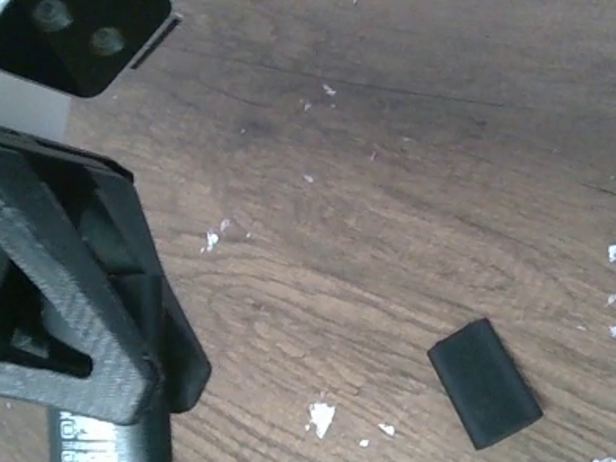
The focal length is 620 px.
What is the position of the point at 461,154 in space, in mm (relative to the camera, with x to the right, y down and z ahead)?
(97, -48, 387)

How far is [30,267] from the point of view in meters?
0.151

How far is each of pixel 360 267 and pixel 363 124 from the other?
105mm

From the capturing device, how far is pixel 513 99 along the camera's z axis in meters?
0.384

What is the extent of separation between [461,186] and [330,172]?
9.5cm

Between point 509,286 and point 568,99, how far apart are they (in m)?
0.120

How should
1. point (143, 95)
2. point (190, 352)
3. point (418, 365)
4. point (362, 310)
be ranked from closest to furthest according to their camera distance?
1. point (190, 352)
2. point (418, 365)
3. point (362, 310)
4. point (143, 95)

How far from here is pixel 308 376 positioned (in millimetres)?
381

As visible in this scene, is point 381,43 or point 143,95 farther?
point 143,95

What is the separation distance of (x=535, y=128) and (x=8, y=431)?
0.457 m

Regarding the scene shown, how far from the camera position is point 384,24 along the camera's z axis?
17.98 inches

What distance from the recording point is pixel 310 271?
0.408 m

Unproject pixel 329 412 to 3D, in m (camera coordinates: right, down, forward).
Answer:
(0.013, 0.110, 0.365)

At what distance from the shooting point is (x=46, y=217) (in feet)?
0.515

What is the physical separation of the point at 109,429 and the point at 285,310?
0.257m

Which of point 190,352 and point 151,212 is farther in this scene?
point 151,212

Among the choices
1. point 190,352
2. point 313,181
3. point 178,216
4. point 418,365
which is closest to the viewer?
point 190,352

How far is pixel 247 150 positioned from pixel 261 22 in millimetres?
119

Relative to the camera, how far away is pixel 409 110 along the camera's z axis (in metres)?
0.418

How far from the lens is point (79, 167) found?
0.605ft

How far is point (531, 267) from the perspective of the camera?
339 millimetres

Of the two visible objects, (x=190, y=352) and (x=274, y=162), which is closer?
(x=190, y=352)

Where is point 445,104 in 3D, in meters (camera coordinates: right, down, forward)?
(0.090, -0.083, 0.406)
